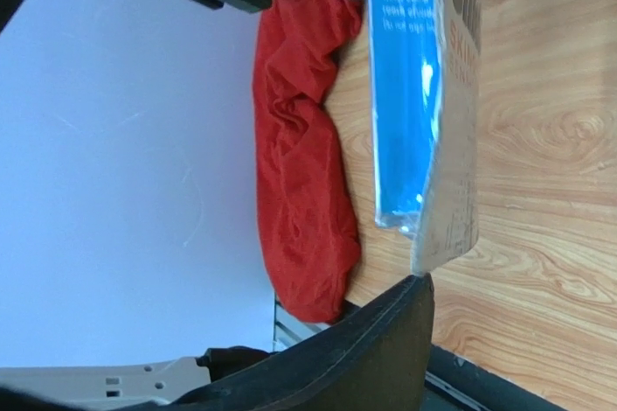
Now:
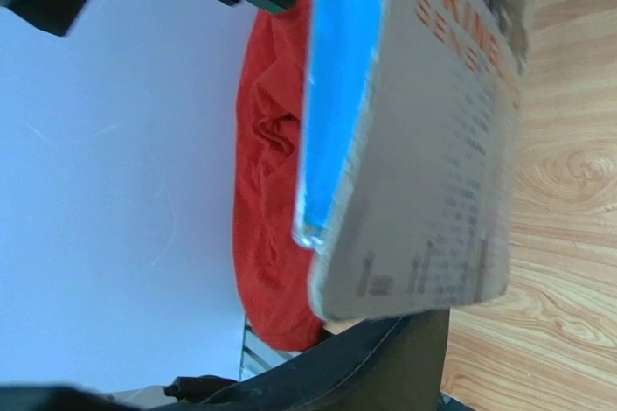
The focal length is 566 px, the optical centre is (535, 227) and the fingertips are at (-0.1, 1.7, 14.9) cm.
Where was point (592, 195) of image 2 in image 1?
[585, 154]
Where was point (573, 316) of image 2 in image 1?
[571, 274]
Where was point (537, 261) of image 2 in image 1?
[537, 223]
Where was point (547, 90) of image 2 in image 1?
[539, 53]
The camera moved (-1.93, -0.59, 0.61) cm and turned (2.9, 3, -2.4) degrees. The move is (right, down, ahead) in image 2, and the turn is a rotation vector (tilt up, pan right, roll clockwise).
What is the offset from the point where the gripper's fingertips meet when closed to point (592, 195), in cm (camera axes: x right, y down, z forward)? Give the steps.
Match in image 1: (585, 154)
Lens distortion: small
With the camera's turn undone = (585, 154) rotated by (-2.9, -3, 2.4) degrees = (557, 185)
Disparity in x = 557 - 592 = -35 px
Pixels from centre = 557 - 535 = 22 px
Depth = (focal length · move right - pixels from centre · move ahead) / disparity = (566 · (-1.93) - 22 · 0.61) / (-35) = (-1092.38 - 13.42) / (-35) = -1105.8 / (-35) = 31.6 cm
Right of the camera = (x - centre x) · depth / focal length = (592 - 535) · 31.6 / 566 = 3.2 cm
Down from the camera = (y - centre y) · depth / focal length = (195 - 227) · 31.6 / 566 = -1.8 cm
Offset = (right, down, depth) - fingertips = (3.2, -1.8, 31.6) - (-0.1, 1.7, 14.9) = (3.3, -3.5, 16.7) cm
Between the fingers? no
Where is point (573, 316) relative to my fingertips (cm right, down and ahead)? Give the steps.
Match in image 1: (571, 274)
Lens distortion: small
With the camera's turn undone = (571, 274) rotated by (-2.9, -3, 2.4) degrees = (539, 304)
Disparity in x = 539 - 573 = -34 px
Pixels from centre = 539 - 535 = 4 px
Depth = (focal length · move right - pixels from centre · move ahead) / disparity = (566 · (-1.93) - 4 · 0.61) / (-34) = (-1092.38 - 2.44) / (-34) = -1094.82 / (-34) = 32.2 cm
Right of the camera = (x - centre x) · depth / focal length = (573 - 535) · 32.2 / 566 = 2.2 cm
Down from the camera = (y - centre y) · depth / focal length = (316 - 227) · 32.2 / 566 = 5.1 cm
Offset = (right, down, depth) - fingertips = (2.2, 5.1, 32.2) - (-0.1, 1.7, 14.9) = (2.3, 3.4, 17.3) cm
Between the fingers? no
